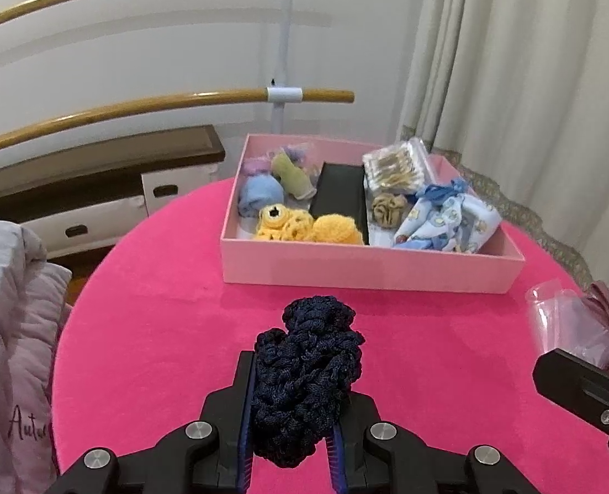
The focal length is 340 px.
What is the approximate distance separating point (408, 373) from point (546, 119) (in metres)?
1.174

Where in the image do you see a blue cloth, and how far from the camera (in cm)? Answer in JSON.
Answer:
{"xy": [260, 193], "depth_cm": 37.2}

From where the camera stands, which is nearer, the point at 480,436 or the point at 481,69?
the point at 480,436

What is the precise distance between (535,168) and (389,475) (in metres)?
1.342

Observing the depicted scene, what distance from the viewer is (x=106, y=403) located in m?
0.206

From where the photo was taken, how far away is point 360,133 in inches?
72.35

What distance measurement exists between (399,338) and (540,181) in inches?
45.98

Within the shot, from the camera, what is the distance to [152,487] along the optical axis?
5.2 cm

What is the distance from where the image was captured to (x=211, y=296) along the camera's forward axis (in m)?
0.297

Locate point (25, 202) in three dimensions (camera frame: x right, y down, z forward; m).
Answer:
(-1.100, -0.207, 1.054)

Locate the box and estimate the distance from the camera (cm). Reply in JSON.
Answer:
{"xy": [369, 273], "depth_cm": 31.5}

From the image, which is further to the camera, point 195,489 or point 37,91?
point 37,91

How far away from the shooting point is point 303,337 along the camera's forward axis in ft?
0.368

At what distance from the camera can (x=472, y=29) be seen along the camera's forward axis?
1.112 metres

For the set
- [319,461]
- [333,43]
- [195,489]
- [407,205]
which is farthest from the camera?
[333,43]

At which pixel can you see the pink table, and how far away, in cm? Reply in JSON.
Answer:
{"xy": [153, 311], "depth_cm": 27.7}

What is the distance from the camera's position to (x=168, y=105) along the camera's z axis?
1.078m

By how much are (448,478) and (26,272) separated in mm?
692

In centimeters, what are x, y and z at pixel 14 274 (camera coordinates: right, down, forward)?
(-45.5, 3.3, 40.8)

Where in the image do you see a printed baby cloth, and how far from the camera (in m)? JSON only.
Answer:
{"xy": [448, 224], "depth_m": 0.343}

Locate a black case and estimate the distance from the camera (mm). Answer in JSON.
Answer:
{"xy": [341, 189], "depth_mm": 406}

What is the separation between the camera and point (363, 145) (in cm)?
48.7

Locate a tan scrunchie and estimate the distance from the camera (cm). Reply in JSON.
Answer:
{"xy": [386, 211], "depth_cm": 38.5}
